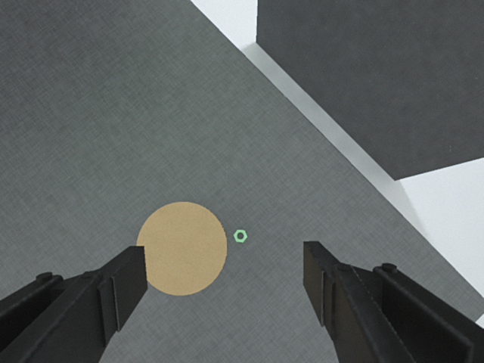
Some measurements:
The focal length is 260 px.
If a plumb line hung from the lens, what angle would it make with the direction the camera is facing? 8°.
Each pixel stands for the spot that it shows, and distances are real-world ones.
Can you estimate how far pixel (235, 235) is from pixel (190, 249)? 5.2 centimeters.
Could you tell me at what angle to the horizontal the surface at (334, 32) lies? 90°.
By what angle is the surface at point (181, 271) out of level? 0°.
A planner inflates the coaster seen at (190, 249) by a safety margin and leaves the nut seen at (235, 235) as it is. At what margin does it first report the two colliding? 0.9 centimeters.
